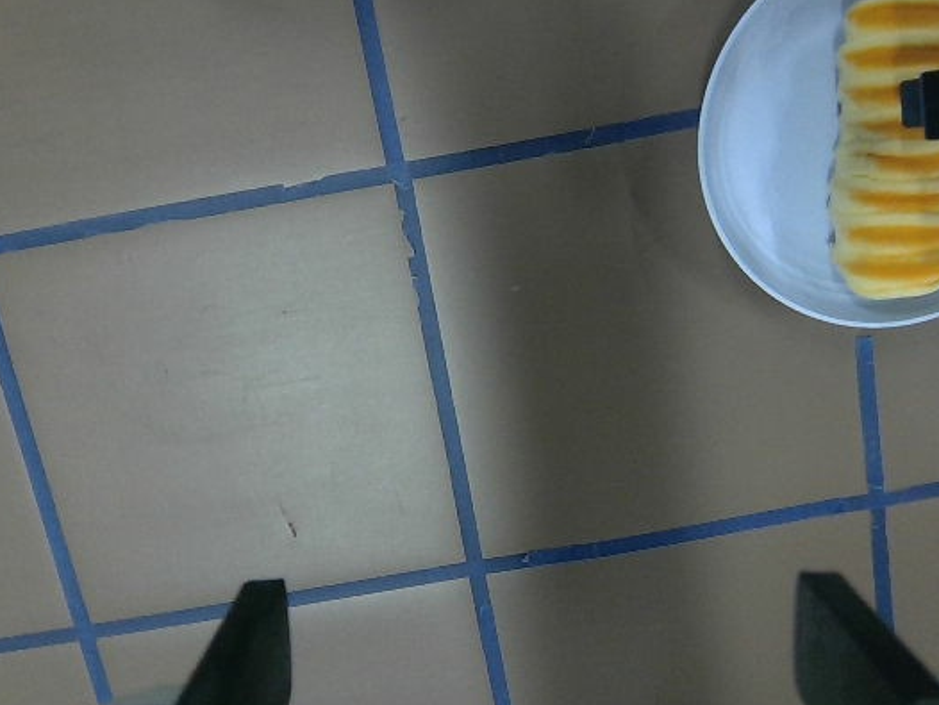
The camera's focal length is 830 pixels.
what's the forward distance to the white bowl @ 766,132 from the fingertips along the gripper's pointing direction
Tell me briefly. 29.8 cm forward.
does the tool need to go right to center on the white bowl @ 766,132 yes
